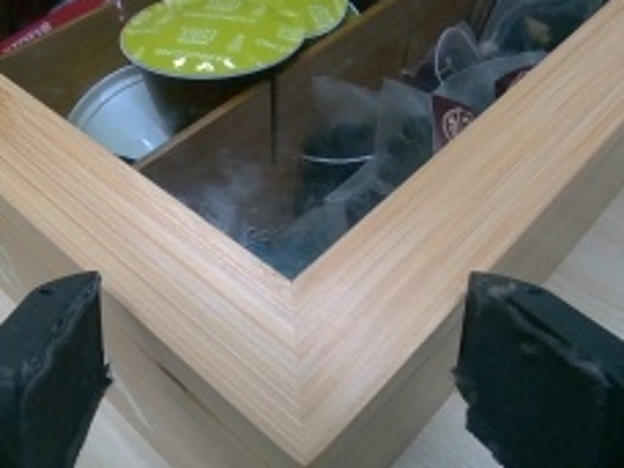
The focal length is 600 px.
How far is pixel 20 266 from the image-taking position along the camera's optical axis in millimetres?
151

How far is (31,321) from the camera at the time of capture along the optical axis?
2.83 inches

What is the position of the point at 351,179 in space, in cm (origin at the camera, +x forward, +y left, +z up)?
(17.8, -1.1, 1.6)

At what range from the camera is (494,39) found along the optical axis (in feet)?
0.68

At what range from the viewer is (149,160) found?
144 millimetres

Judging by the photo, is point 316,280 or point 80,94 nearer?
point 316,280

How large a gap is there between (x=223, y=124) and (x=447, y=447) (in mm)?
113

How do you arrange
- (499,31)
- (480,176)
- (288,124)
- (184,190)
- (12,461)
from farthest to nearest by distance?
(499,31), (288,124), (184,190), (480,176), (12,461)

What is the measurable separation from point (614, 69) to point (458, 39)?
0.07 meters

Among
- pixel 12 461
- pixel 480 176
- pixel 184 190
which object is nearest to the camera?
pixel 12 461

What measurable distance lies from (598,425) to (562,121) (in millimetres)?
87

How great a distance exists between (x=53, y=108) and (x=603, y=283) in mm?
197

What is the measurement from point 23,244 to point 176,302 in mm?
43

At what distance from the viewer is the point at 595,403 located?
6.9 centimetres

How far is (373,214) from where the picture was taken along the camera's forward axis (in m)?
0.12

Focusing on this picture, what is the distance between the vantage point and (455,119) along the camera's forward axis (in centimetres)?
15.9

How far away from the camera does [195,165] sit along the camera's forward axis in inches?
6.21

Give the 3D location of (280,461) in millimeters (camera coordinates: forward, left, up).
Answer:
(91, 5, -35)

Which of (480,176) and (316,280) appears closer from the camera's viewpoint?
(316,280)

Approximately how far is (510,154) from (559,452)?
7.2cm

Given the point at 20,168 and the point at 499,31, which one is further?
the point at 499,31

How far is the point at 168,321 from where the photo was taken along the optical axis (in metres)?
0.10

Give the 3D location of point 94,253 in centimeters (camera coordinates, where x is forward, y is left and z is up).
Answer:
(9.8, 3.7, -0.3)
